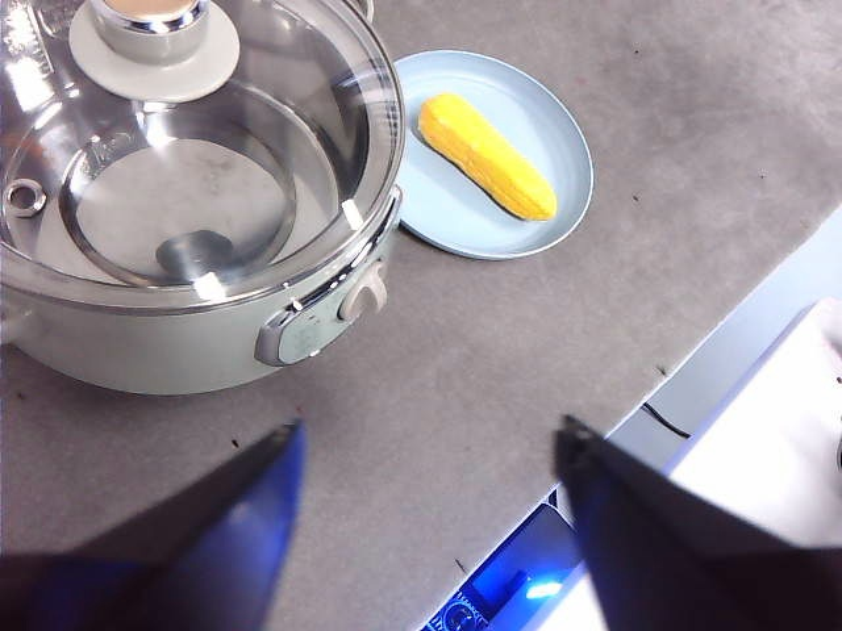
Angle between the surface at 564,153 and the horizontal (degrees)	25°
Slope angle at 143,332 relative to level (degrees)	85°
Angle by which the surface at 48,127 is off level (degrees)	63°
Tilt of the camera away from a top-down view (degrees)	27°
